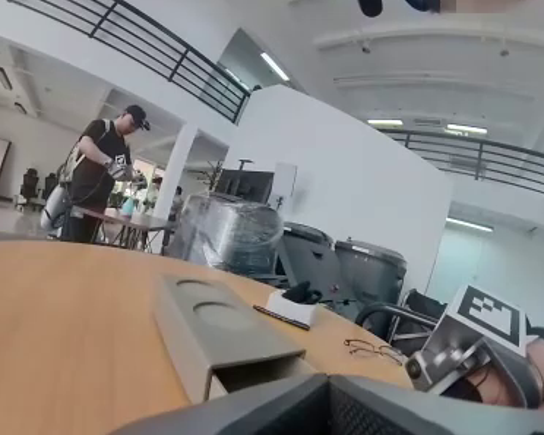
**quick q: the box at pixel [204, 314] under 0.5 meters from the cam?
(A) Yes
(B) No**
(A)

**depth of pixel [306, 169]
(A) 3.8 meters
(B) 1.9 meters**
(A)

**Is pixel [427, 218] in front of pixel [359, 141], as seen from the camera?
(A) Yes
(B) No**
(A)

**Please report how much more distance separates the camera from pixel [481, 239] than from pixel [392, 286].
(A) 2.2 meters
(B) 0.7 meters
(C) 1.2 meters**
(A)

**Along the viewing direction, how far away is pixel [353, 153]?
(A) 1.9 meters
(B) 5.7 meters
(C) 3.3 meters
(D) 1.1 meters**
(C)

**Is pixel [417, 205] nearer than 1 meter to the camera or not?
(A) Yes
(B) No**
(B)

